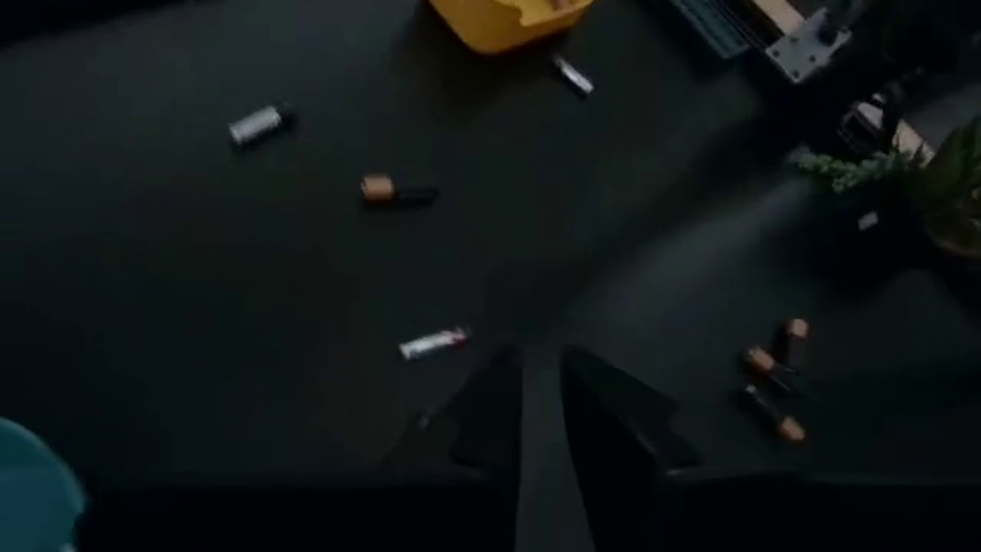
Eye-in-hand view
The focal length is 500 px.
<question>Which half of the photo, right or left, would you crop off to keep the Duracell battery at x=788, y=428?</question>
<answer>Left.</answer>
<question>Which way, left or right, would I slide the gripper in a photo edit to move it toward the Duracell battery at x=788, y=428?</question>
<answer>Right.</answer>
